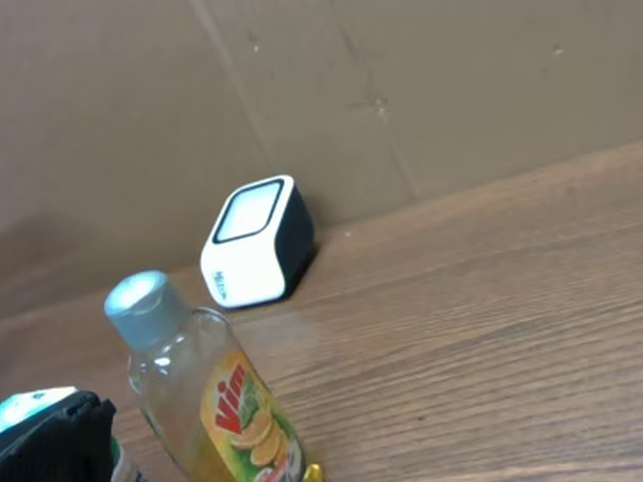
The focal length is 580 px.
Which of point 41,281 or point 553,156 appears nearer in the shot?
point 553,156

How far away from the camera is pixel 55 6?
671 millimetres

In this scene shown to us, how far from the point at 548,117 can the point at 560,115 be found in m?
0.013

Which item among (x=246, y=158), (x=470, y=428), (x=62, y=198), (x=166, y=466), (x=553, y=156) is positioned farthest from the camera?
(x=62, y=198)

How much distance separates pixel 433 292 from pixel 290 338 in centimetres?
13.3

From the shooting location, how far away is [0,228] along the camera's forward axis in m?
0.876

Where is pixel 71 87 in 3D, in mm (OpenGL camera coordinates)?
(-290, 183, -720)

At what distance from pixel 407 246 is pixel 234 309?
0.192m

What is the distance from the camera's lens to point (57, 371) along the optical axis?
2.241ft

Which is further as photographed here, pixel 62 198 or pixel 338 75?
pixel 62 198

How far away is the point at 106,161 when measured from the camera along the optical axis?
76.0 centimetres

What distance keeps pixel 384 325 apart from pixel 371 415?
0.097m

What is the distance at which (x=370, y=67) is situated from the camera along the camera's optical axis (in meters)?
0.593

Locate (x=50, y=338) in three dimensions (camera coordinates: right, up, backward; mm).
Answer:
(-337, -122, -791)

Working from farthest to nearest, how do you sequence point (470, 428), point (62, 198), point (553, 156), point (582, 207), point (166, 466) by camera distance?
point (62, 198) → point (553, 156) → point (582, 207) → point (166, 466) → point (470, 428)

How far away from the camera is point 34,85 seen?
0.735 m

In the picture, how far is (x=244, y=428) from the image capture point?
0.998ft

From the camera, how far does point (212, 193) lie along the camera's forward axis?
736 millimetres

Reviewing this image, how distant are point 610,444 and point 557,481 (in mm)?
34

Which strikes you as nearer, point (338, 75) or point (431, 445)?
point (431, 445)

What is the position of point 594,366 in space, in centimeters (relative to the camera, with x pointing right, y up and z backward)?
(16.4, -7.6, -32.5)

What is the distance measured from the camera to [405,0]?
548 millimetres

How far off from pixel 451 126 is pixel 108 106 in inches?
16.02
